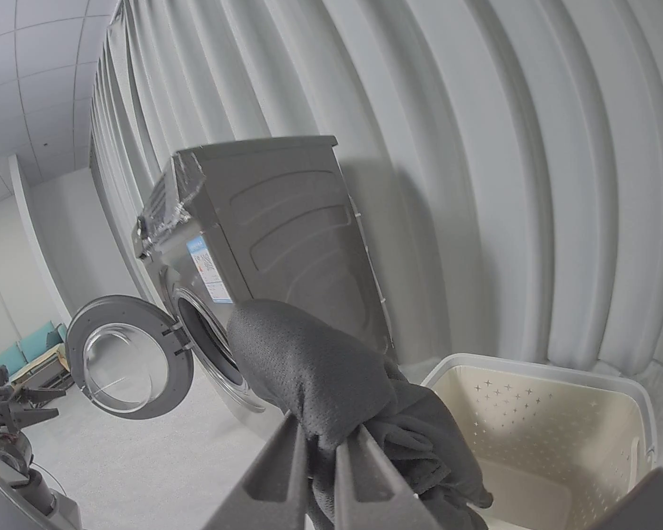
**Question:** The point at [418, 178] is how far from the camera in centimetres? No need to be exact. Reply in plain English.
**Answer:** The point at [418, 178] appears at a camera distance of 62cm.

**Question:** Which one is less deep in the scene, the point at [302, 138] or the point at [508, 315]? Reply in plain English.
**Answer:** Of the point at [302, 138] and the point at [508, 315], the shallower in depth is the point at [302, 138].

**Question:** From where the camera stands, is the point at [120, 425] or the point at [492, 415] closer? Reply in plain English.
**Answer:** Comparing the point at [120, 425] and the point at [492, 415], the smaller distance from the camera belongs to the point at [492, 415].

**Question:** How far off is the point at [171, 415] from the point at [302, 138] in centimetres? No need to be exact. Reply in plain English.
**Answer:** In the real scene, the point at [302, 138] and the point at [171, 415] are separated by 140cm, point to point.

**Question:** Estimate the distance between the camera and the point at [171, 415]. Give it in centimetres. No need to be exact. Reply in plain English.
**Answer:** The distance between the lens and the point at [171, 415] is 99cm.

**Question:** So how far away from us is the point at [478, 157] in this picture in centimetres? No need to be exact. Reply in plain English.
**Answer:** Relative to the camera, the point at [478, 157] sits at a depth of 56cm.

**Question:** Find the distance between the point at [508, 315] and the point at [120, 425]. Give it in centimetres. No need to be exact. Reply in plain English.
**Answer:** Going straight from the point at [508, 315] to the point at [120, 425] covers 196cm.

